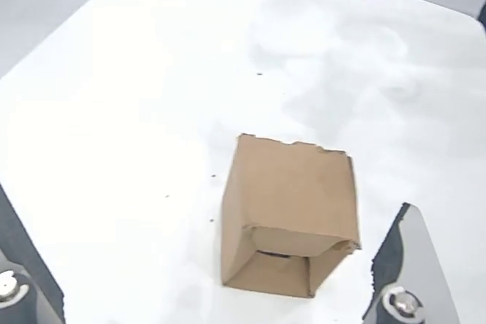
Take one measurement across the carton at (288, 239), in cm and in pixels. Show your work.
Actual size ≈ 11.6 cm
Endpoints: (280, 295), (303, 142)
Size in pixels = √((303 − 280)² + (295 − 142)²) = 155 px
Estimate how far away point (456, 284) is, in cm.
29.6
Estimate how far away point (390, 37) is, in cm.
52.0
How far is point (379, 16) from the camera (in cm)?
55.5
